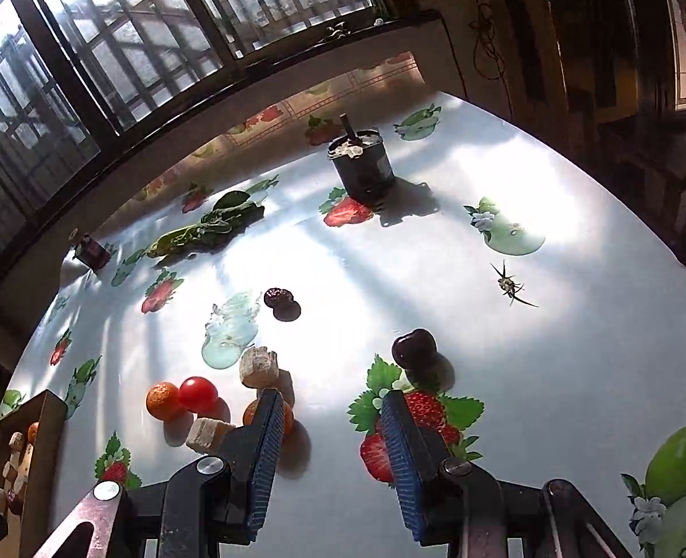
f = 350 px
<question>distance camera the spot at pixel [328, 234]
Give it in m. A rough figure will do.</question>
<answer>0.35 metres, roughly.</answer>
<question>how far between the spot at pixel [69, 107] and the spot at pixel [246, 194]
Give it in m. A rough figure will do.</question>
<answer>1.34 metres</answer>
<question>What's farther from the viewpoint: the spot at pixel [69, 107] or the spot at pixel [416, 390]?</question>
<answer>The spot at pixel [69, 107] is further.</answer>
